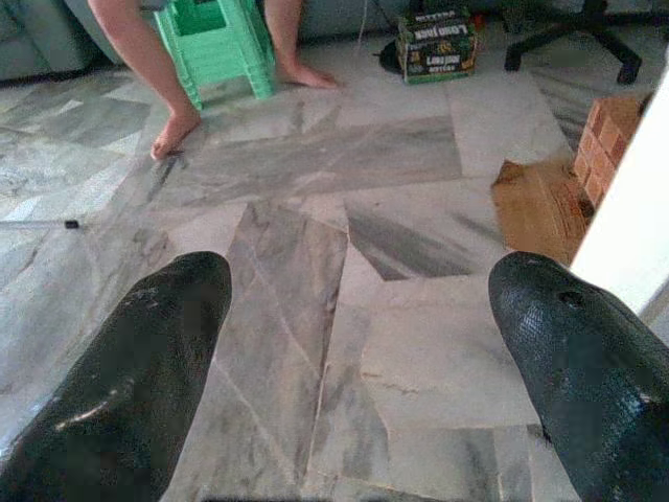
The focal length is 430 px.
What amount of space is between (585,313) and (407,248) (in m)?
0.908

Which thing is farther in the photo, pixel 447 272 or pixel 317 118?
pixel 317 118

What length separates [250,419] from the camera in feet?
2.560

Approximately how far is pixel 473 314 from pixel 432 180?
1.326 ft

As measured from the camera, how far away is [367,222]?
1.042 metres

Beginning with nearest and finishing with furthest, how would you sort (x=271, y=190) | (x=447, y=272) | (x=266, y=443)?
(x=266, y=443)
(x=447, y=272)
(x=271, y=190)

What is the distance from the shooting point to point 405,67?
1.368 metres

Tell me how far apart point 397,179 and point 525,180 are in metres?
0.315

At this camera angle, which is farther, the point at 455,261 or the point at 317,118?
the point at 317,118

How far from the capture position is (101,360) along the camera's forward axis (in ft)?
0.198

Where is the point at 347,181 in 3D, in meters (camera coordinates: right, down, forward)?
(0.028, -0.192, 1.150)

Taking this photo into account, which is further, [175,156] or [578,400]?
[175,156]

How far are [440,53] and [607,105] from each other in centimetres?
59.2

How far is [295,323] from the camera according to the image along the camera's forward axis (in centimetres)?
89.6

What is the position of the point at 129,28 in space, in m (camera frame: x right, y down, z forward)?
(-0.575, -0.617, 1.152)

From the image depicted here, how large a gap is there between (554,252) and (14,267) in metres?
1.356

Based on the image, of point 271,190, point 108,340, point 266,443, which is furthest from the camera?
point 271,190

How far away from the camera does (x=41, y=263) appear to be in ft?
3.686

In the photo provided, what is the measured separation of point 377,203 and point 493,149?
0.360 m

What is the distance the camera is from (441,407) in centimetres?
73.6

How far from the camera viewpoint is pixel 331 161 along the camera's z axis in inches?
47.93

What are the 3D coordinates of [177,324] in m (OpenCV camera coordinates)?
(-0.027, 0.012, 0.071)

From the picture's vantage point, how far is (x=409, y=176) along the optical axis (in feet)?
3.686
